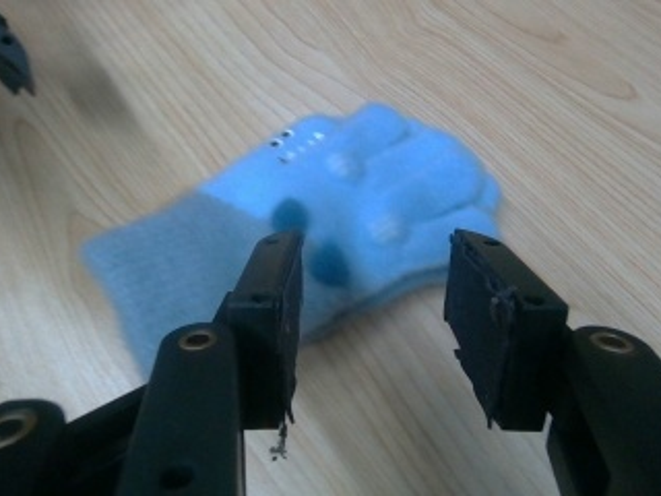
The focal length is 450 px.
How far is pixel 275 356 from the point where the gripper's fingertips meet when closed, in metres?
0.043

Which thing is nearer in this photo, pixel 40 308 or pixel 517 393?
pixel 517 393

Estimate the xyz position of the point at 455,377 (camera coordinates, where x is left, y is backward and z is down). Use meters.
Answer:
(-0.042, -0.150, 0.043)

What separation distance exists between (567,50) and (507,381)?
192 mm

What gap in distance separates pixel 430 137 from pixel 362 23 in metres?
0.082

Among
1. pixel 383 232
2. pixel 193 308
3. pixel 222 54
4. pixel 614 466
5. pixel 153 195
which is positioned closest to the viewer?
pixel 614 466

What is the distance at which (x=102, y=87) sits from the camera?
8.10 inches

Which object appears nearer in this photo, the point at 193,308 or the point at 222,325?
the point at 222,325

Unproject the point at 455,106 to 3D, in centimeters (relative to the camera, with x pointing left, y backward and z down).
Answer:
(-5.5, -19.5, -6.2)

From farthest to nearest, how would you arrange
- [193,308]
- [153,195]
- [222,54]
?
[222,54] > [153,195] > [193,308]

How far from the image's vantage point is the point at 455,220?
16.3 cm

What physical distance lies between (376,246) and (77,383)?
113mm

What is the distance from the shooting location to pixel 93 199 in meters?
0.182

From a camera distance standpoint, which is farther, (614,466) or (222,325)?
(222,325)

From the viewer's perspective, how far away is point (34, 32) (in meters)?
0.221

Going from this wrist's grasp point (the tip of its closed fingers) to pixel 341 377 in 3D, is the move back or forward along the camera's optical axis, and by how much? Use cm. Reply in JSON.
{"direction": "forward", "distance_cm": 3.9}

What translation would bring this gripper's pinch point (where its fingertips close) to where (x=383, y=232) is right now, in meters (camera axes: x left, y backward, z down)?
(-0.009, -0.045, -0.012)

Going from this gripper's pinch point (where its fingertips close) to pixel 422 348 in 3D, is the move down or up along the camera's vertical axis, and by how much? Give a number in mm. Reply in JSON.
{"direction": "down", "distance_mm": 28}

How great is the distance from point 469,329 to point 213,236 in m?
0.085

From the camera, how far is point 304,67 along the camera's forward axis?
0.207 metres

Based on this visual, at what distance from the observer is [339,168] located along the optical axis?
165 millimetres

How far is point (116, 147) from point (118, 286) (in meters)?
0.091

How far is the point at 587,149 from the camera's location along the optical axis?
0.604 feet

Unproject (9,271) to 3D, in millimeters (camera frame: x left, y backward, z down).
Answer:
(123, -171, 9)

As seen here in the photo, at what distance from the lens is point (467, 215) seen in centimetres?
16.5

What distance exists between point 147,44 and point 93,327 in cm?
13.8

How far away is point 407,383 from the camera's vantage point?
5.91 inches
